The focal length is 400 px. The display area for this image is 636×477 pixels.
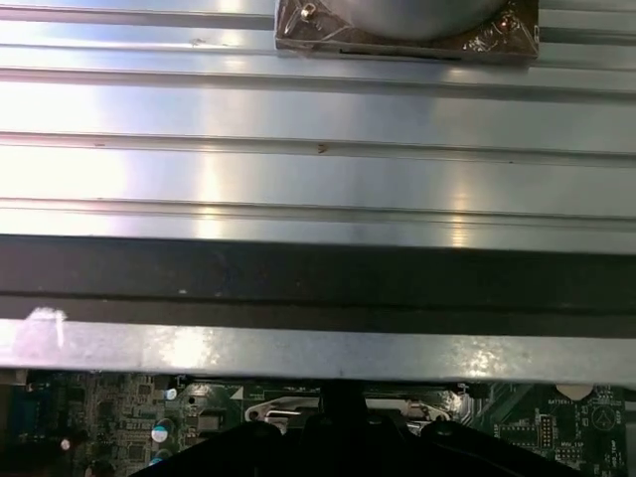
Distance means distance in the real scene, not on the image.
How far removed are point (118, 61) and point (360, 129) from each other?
0.15m

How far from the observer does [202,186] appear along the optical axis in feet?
0.77

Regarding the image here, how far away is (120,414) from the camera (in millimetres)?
196

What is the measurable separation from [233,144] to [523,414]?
218 mm

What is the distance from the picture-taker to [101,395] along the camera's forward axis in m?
0.20

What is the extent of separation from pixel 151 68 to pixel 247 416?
209mm

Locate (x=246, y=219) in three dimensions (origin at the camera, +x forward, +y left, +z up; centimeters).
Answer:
(23.4, 4.1, 1.4)

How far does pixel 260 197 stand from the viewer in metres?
0.23

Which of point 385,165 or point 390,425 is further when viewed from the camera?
point 385,165

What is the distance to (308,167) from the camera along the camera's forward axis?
0.24m

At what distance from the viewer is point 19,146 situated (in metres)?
0.23

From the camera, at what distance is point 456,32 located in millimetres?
233

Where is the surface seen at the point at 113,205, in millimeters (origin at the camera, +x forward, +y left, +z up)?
(232, 119, 22)

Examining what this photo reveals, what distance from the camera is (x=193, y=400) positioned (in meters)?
0.20

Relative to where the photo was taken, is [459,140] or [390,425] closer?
[390,425]

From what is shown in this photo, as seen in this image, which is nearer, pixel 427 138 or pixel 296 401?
pixel 296 401

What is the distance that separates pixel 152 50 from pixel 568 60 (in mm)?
261
